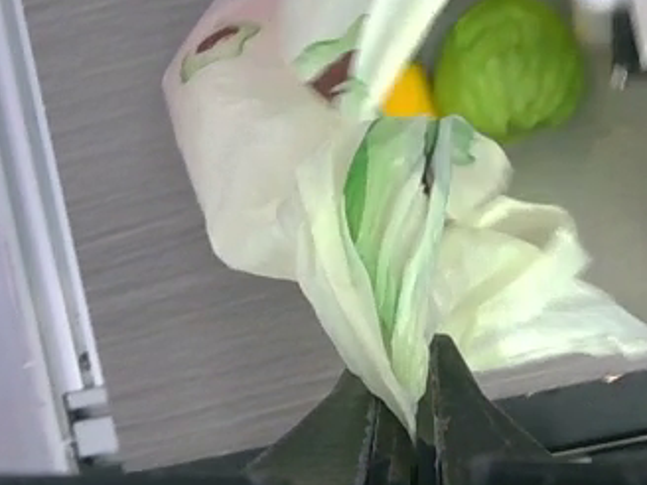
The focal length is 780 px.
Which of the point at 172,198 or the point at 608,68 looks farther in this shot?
the point at 172,198

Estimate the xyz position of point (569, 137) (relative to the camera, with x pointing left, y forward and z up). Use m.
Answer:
(-0.131, 0.403, 0.057)

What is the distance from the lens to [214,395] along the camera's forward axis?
0.455m

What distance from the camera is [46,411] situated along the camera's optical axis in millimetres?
509

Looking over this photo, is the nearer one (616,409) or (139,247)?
(616,409)

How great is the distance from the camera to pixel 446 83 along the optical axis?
1.224ft

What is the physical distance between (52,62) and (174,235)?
0.418 ft

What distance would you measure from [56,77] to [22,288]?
0.438 ft

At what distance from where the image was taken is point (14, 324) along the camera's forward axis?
515mm

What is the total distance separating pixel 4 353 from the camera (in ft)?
1.662

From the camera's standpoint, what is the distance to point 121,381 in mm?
469

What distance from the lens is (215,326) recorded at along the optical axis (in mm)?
454

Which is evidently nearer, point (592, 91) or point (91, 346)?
point (592, 91)

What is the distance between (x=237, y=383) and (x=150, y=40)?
0.204 m

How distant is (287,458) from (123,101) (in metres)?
0.412

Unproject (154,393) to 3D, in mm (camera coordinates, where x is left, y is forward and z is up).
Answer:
(96, 464, -87)

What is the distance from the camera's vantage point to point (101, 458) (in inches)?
19.30
